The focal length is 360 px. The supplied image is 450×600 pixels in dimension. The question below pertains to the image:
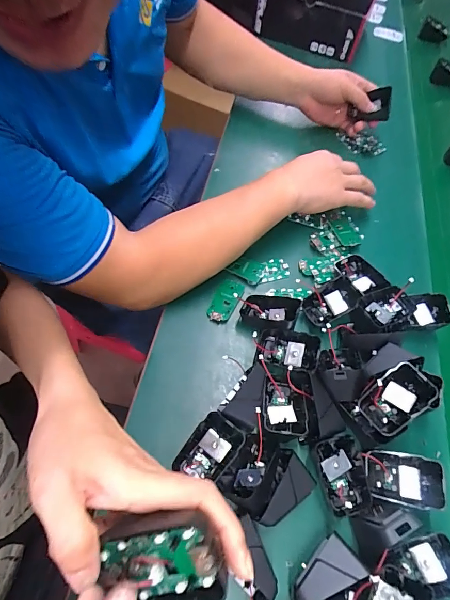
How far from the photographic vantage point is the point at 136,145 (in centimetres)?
50.6

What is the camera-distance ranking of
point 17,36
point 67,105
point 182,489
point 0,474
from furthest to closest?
point 67,105, point 0,474, point 17,36, point 182,489

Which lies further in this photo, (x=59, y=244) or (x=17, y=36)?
(x=59, y=244)

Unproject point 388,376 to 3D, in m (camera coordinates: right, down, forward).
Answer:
(0.166, 0.078, 0.368)

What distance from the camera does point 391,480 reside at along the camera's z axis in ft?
1.188

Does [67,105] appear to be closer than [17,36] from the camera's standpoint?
No

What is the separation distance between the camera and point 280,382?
0.407 metres

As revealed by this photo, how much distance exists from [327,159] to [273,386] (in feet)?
1.082

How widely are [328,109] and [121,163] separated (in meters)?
0.404

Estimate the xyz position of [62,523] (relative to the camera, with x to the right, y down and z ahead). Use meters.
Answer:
(-0.077, 0.105, 0.170)

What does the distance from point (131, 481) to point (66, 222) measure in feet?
0.803

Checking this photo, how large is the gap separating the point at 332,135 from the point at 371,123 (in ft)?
0.227

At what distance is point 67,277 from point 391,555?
411 millimetres

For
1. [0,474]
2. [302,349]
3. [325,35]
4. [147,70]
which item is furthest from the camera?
[325,35]

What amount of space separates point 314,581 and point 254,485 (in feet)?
0.276

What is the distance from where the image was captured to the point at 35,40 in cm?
20.7

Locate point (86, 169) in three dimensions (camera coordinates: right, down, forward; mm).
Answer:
(-155, -146, 403)

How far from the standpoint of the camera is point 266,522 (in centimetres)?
31.9

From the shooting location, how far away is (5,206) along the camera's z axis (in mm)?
306

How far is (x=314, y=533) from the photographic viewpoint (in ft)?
1.137

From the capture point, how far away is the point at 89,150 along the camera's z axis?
401 millimetres

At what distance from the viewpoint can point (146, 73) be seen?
45.1 cm

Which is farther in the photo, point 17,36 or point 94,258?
point 94,258
